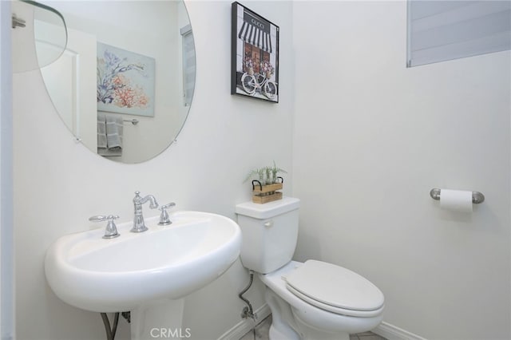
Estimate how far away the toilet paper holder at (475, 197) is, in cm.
118.3
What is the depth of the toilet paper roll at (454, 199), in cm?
118.6
